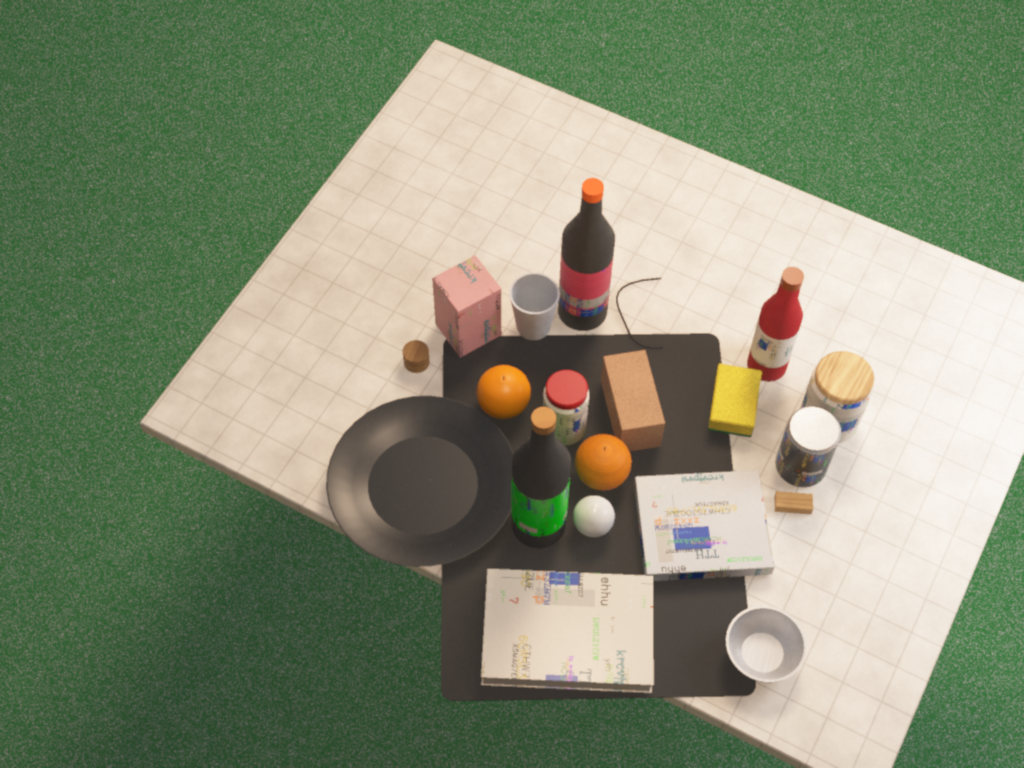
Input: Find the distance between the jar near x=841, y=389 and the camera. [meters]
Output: 2.04
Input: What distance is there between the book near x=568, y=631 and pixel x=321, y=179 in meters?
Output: 1.66
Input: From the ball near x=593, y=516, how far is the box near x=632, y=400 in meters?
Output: 0.18
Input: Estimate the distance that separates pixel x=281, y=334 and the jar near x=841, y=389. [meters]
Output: 0.83
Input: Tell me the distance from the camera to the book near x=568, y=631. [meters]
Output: 1.95
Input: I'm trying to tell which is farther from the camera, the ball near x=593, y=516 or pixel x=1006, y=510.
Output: pixel x=1006, y=510
